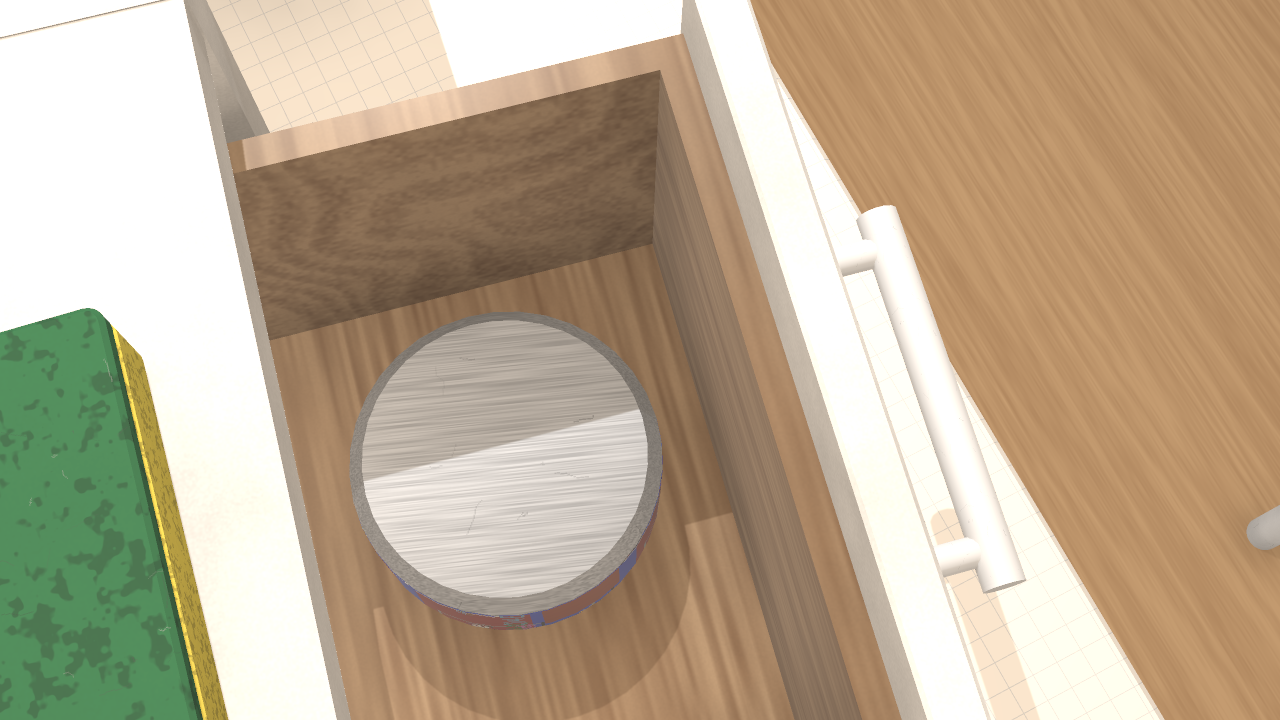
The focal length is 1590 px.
Q: please estimate depth for the spot at pixel (416, 215)
No need to be exact.
A: 42 cm
Q: please estimate depth for the spot at pixel (655, 186)
No need to be exact.
A: 44 cm
Q: please estimate depth for the spot at pixel (895, 466)
No need to be exact.
A: 32 cm
Q: please estimate depth for the can near (507, 469)
No need to be exact.
A: 43 cm
Q: please estimate depth for the spot at pixel (732, 494)
No need to be exact.
A: 45 cm
